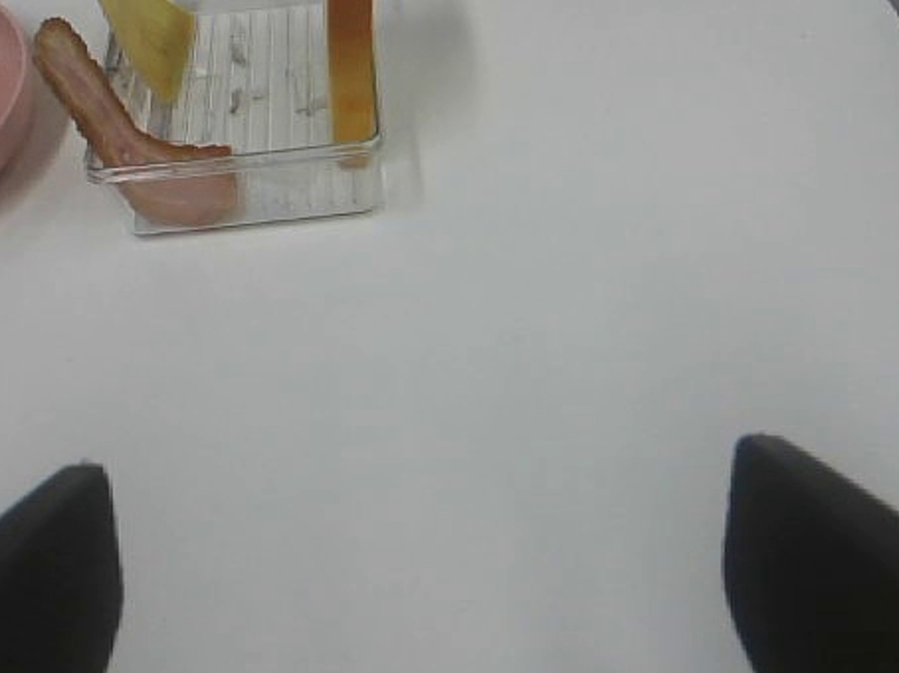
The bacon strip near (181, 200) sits 36.0 cm from the gripper's fingertips.
